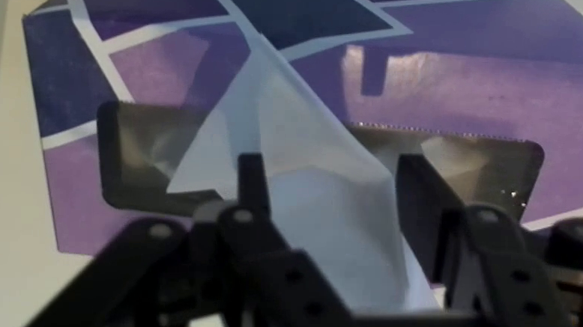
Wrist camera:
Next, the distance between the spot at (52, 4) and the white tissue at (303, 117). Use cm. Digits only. 11.1
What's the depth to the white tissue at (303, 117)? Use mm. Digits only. 185
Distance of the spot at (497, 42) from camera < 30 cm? yes
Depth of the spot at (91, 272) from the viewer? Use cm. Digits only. 10.2
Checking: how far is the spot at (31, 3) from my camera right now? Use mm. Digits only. 309
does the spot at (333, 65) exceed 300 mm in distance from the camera no
